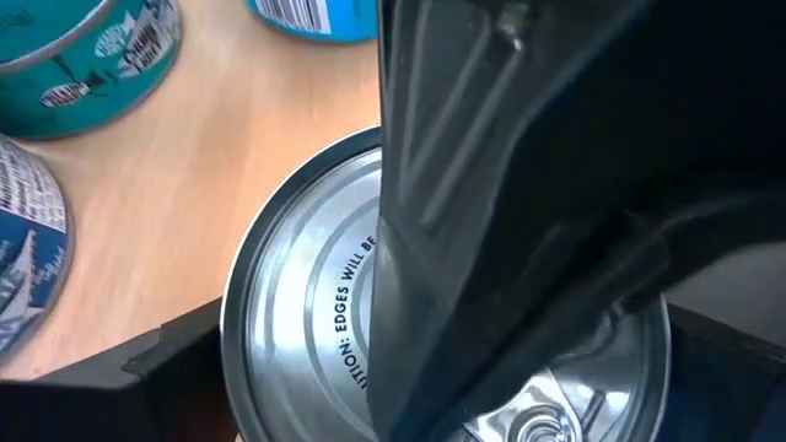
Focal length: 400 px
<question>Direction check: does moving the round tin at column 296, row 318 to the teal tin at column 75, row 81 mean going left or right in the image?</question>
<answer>left</answer>
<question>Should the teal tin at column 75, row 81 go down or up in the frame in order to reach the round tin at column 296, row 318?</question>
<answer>down</answer>
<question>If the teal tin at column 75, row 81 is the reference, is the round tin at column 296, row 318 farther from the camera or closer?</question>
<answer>closer</answer>
